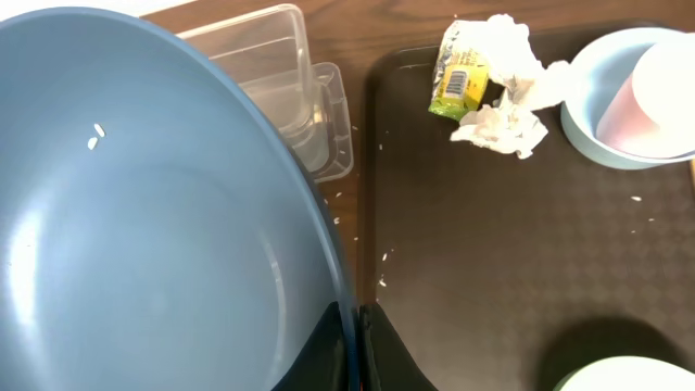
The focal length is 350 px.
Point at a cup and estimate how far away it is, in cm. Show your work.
Location: (645, 128)
Edge pixels: (645, 52), (645, 156)
Apparent span = 156 - 52 = 104 px
Real span ≈ 7.3 cm
Depth = focal length · real span / apparent span = 350 · 7.3 / 104 = 24.6 cm
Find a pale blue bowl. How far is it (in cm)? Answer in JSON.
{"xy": [604, 63], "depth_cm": 30.6}
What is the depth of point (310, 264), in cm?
11.5
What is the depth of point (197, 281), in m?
0.138
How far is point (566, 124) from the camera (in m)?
0.303
